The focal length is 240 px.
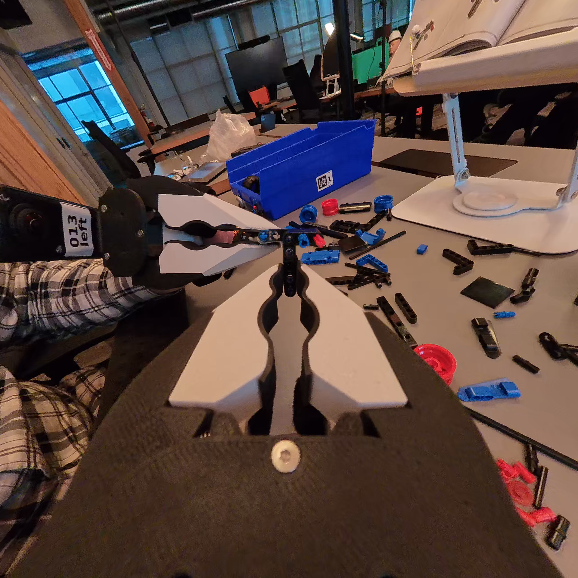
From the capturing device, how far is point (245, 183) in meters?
0.591

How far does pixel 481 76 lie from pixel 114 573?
0.407m

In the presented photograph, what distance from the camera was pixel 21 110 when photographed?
128.41 inches

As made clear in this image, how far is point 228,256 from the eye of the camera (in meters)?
0.182

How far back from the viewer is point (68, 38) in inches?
155.00

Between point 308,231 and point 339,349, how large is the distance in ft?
0.270

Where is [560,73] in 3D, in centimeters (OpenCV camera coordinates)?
(23.1, -18.3, 20.6)

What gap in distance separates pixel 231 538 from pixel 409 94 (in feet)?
1.521

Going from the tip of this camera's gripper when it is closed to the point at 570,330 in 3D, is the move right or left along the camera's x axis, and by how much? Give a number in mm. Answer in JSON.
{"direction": "right", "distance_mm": 232}

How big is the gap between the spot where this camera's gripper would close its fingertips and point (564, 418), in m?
0.207

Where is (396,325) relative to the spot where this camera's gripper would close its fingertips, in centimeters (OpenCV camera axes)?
(10.4, 5.1, 8.4)

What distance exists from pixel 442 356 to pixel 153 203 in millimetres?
263

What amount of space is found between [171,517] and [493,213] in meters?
0.429

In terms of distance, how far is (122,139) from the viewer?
4832 mm

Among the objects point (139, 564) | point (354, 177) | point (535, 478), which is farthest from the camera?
point (354, 177)

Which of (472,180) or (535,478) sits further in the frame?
(472,180)

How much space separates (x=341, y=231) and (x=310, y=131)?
40.3cm

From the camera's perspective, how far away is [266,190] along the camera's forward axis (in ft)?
1.507

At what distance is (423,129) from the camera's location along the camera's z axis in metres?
2.177

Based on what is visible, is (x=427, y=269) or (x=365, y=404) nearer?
(x=365, y=404)

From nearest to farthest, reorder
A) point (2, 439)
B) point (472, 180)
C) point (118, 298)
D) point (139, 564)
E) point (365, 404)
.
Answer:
point (139, 564)
point (365, 404)
point (2, 439)
point (118, 298)
point (472, 180)

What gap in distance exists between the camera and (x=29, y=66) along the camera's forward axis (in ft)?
13.567

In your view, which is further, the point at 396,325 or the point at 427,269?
the point at 427,269

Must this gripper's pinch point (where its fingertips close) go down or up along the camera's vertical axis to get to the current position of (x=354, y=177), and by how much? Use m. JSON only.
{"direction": "up", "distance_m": 0.238}

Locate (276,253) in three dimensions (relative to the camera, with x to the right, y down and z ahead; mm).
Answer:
(-21, -60, 411)

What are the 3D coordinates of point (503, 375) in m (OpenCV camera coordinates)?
(0.167, 0.067, 0.188)

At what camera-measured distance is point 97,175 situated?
4565 millimetres
